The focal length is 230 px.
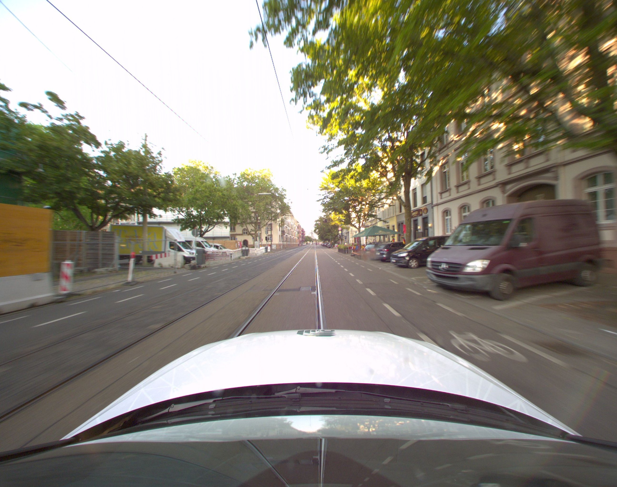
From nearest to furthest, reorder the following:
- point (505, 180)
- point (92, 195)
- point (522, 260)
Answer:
point (522, 260)
point (505, 180)
point (92, 195)

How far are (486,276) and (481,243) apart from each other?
3.37ft

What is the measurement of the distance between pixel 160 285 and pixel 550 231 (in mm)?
13728

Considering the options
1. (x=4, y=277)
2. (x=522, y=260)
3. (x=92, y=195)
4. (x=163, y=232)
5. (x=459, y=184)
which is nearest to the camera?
(x=522, y=260)

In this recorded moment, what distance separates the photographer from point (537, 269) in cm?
617

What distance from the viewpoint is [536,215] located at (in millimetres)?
6387

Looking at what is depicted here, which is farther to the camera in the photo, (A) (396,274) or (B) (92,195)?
(B) (92,195)

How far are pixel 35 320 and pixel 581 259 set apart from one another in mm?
14528

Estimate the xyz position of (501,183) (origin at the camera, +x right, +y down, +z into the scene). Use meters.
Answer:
(10.40, -3.18, 12.71)

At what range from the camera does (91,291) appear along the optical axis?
29.5 feet

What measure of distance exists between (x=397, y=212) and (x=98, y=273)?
94.2ft

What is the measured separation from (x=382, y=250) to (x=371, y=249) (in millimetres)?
2452

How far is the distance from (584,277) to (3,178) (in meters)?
25.8

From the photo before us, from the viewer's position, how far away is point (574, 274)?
6.76 meters

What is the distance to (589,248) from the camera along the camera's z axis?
678 centimetres

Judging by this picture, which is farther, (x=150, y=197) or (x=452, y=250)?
(x=150, y=197)

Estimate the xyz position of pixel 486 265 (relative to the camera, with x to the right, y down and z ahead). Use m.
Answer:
(4.36, 0.58, 5.81)

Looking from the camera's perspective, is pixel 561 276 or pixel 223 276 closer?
pixel 561 276

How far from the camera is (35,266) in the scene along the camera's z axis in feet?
23.4

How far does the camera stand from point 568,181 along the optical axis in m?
9.58

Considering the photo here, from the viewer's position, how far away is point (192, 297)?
6.93 metres

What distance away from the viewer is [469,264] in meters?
5.97

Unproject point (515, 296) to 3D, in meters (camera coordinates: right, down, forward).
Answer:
(5.33, 1.42, 6.07)
